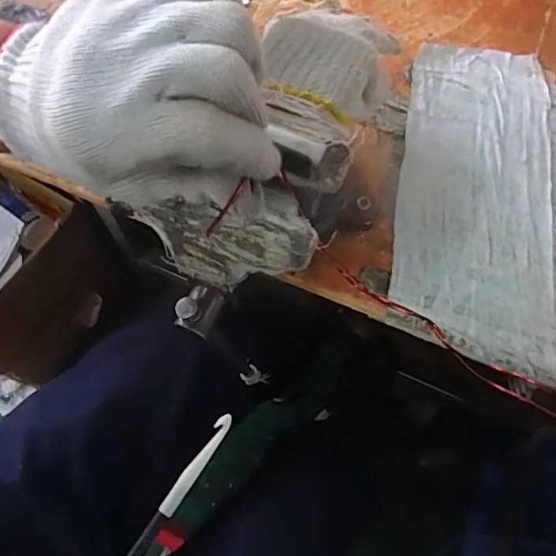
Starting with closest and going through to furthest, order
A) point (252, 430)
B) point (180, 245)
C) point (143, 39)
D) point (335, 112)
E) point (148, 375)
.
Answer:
point (143, 39)
point (180, 245)
point (335, 112)
point (148, 375)
point (252, 430)

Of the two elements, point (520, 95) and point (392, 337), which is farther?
point (392, 337)

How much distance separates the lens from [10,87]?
234 mm

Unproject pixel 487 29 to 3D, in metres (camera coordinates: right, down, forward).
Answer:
(0.203, -0.241, 0.501)

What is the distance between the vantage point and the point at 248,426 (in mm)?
1122

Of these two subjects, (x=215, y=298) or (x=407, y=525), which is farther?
(x=407, y=525)

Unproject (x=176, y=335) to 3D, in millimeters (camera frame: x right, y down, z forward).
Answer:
(-93, 52, 465)

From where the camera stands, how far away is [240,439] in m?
1.11

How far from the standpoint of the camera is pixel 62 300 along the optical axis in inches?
40.14

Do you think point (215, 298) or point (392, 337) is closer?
point (215, 298)

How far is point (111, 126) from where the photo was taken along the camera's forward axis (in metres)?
0.19

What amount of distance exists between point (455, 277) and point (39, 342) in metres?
0.84

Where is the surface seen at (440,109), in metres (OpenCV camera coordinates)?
(0.143, -0.149, 0.456)

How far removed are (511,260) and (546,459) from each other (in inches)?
22.59

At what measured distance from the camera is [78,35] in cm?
20.4

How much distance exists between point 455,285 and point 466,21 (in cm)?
28.8

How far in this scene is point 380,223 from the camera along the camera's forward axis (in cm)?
41.2

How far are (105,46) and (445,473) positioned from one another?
3.466ft

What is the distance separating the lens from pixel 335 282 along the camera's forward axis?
388mm

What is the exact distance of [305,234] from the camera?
26.5cm

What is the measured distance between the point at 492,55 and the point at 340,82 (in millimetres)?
246

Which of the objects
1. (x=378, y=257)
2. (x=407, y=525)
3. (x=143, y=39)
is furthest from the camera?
(x=407, y=525)

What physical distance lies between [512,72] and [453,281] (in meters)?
0.23
